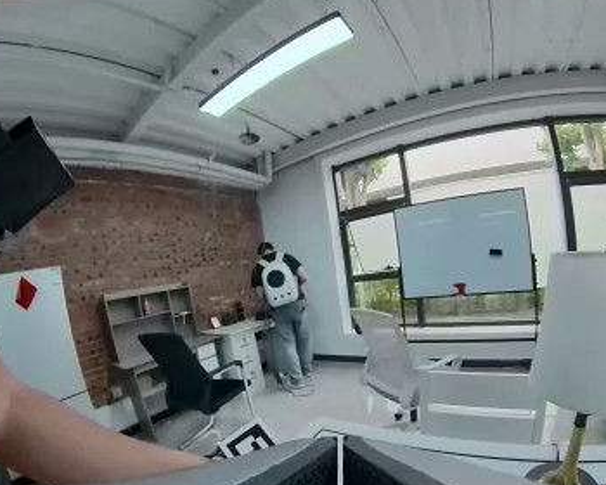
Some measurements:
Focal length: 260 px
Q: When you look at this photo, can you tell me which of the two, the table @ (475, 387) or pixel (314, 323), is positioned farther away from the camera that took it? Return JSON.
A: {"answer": "pixel (314, 323)"}
